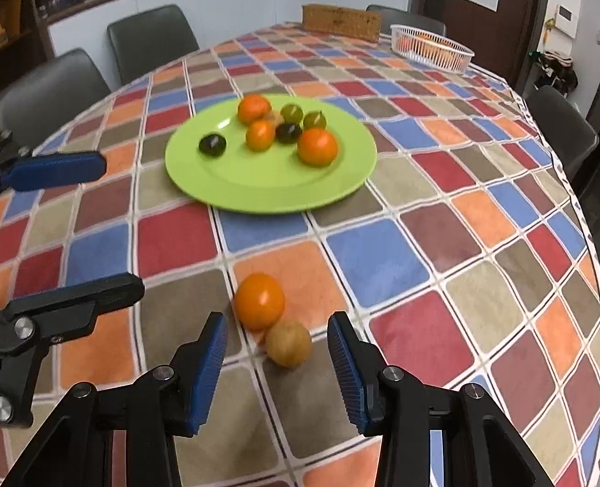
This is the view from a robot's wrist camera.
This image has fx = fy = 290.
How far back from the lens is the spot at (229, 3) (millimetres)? About 1112 millimetres.
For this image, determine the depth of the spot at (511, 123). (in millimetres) Estimated at 449 millimetres.
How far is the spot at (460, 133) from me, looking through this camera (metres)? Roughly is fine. I'd say 0.37 metres.
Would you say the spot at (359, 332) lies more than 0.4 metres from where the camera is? No.
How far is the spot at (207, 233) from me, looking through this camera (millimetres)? The camera is 228 millimetres from the spot at (207, 233).
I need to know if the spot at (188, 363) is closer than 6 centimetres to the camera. No.
